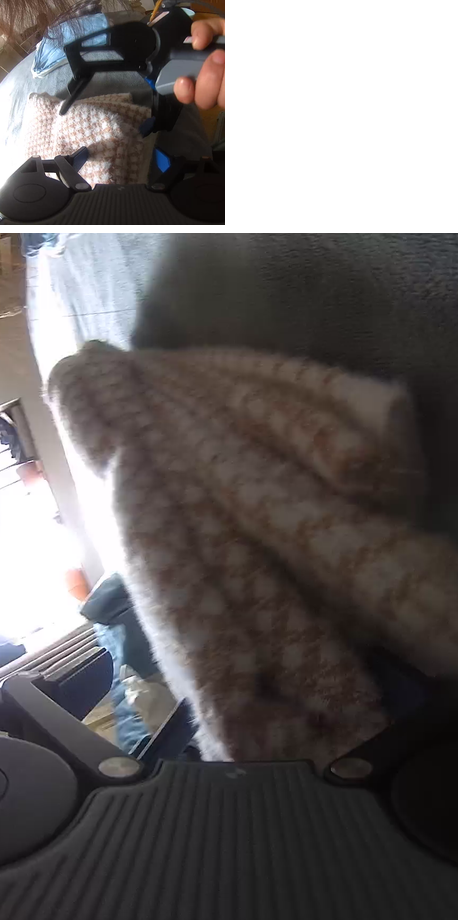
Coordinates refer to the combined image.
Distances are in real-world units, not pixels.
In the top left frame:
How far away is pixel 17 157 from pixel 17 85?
409 mm

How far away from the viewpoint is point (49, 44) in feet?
1.28

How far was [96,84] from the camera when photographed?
0.31m

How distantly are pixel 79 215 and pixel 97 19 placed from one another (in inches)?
18.99

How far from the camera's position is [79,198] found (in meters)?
0.05

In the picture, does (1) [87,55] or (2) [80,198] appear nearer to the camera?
(2) [80,198]

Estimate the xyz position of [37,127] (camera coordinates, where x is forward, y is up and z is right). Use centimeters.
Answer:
(22.1, -2.6, -14.6)

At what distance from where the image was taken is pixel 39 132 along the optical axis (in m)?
0.21

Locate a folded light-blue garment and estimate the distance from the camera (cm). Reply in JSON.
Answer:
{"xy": [59, 47], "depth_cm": 36.8}

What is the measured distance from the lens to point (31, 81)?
47.6 centimetres

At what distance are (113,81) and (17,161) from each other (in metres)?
0.39

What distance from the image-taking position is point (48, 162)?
8.6 cm

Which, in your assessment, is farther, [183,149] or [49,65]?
[49,65]

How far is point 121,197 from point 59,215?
0.03 m

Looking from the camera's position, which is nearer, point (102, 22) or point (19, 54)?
point (102, 22)

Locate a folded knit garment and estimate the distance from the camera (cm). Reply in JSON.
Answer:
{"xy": [91, 136], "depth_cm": 15.0}

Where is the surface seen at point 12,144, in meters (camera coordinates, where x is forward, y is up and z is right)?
(0.365, -0.113, -0.377)

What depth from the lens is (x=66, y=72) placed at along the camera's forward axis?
37.9 cm

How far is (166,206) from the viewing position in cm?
4.3
